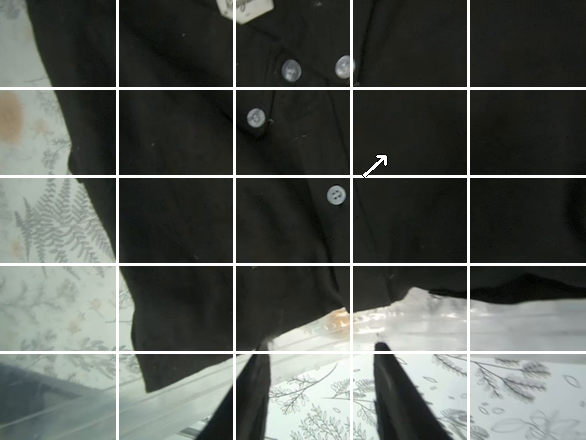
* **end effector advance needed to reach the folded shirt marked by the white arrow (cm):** 7.9
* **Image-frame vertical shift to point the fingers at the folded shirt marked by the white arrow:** up
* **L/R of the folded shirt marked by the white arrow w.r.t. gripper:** right
